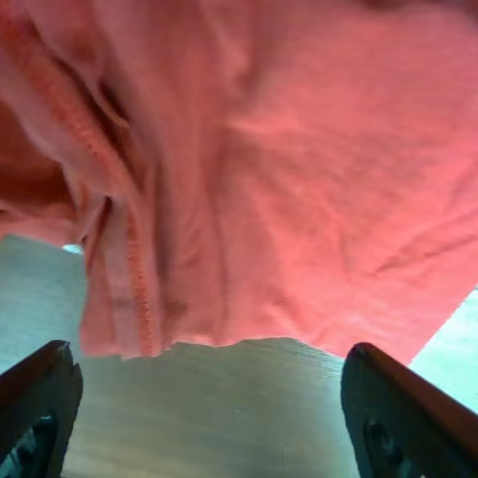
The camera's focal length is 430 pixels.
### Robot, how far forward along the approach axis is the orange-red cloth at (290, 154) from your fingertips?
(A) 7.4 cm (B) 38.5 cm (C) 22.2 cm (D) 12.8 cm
A

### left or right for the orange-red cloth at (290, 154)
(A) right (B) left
A

